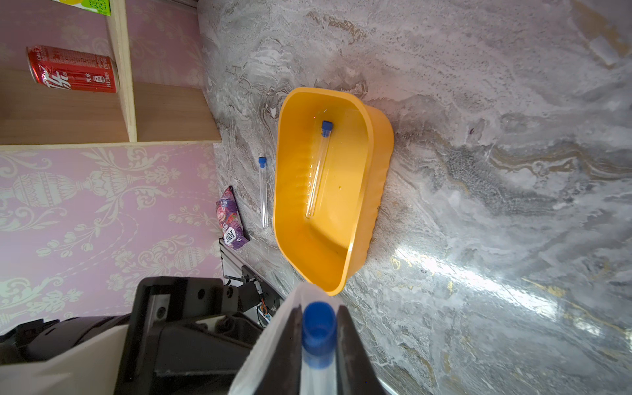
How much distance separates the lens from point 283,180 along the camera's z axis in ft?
1.158

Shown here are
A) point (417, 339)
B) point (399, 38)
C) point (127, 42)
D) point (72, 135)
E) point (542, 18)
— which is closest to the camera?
point (542, 18)

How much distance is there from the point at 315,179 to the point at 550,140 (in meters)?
0.271

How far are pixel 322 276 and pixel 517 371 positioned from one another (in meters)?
0.222

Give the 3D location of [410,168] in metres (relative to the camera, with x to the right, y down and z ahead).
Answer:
(0.109, -0.028, 0.254)

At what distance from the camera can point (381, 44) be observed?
0.842 feet

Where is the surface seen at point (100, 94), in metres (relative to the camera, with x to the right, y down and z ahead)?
(-0.523, -0.223, 0.535)

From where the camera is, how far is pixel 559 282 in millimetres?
179

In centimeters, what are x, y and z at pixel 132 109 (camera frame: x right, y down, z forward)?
(-38.6, -16.4, 46.4)

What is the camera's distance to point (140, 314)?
133mm

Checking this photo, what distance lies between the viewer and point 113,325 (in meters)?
0.160

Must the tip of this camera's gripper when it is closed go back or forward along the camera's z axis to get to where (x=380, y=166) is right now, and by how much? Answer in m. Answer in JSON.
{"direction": "forward", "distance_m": 0.144}

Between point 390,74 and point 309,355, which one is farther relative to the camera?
point 390,74

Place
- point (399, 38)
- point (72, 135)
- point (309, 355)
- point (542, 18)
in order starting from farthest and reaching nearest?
point (72, 135)
point (399, 38)
point (542, 18)
point (309, 355)

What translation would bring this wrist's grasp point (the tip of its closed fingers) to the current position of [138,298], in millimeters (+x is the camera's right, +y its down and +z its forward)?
(-109, 9, 40)

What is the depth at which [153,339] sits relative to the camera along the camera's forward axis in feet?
0.400

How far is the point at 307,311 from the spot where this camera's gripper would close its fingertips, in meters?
0.010

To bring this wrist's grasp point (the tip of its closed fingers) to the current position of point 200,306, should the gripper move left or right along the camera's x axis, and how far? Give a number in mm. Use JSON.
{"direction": "left", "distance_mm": 83}

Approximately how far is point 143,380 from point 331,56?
355mm

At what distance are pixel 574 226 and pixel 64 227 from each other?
944 millimetres

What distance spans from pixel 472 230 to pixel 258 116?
43.1 cm

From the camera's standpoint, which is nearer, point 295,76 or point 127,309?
point 295,76

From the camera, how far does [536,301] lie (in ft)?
0.627

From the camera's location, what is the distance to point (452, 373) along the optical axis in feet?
0.842

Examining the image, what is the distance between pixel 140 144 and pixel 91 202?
232 mm

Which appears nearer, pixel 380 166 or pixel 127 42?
pixel 380 166

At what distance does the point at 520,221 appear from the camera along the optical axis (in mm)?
191
